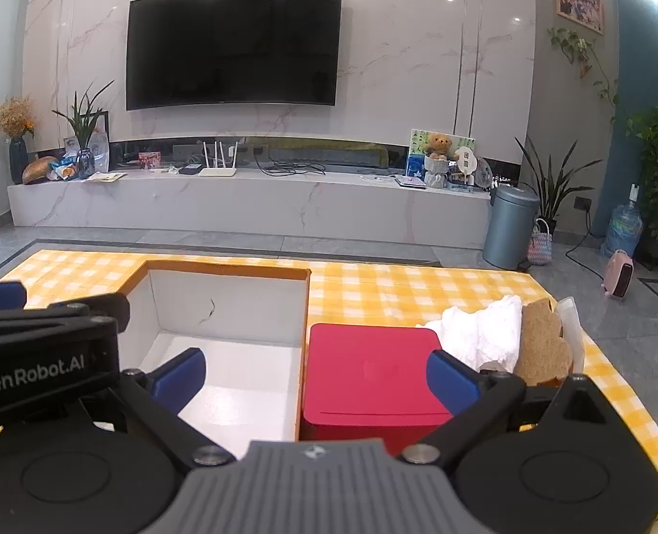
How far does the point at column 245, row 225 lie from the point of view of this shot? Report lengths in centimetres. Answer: 182.3 cm
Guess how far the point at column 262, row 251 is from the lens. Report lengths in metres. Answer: 1.662 m
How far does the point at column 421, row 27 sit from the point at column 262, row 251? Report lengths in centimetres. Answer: 146.9 cm
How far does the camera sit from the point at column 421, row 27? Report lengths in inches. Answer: 61.5 in
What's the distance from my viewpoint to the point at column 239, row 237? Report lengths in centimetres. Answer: 178.2 cm
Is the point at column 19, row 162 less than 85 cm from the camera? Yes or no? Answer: No
